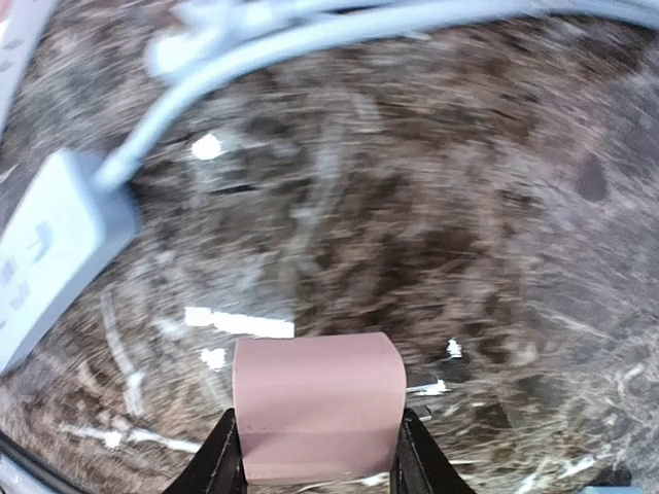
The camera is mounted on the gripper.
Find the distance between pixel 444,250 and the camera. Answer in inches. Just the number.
4.4
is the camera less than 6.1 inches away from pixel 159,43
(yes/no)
Yes
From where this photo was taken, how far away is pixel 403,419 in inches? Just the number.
3.3
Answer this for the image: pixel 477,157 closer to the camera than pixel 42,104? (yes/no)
Yes
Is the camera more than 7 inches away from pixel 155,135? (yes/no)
No
